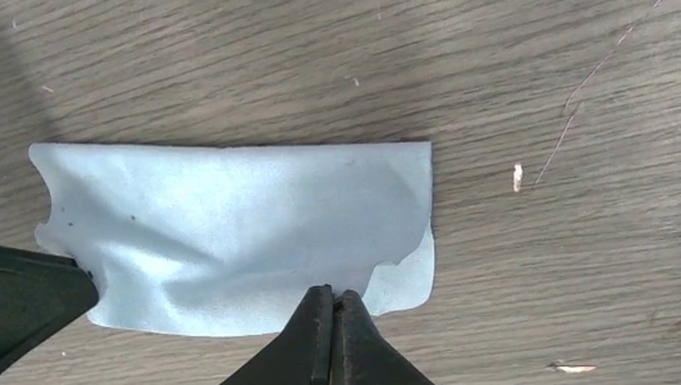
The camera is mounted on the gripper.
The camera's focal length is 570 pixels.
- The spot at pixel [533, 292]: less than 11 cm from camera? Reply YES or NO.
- NO.
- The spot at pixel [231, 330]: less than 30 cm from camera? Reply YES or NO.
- YES.
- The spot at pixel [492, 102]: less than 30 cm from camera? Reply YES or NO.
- YES.
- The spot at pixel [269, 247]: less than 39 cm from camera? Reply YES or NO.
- YES.
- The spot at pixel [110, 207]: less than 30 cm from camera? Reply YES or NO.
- YES.
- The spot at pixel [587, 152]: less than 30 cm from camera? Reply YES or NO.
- YES.
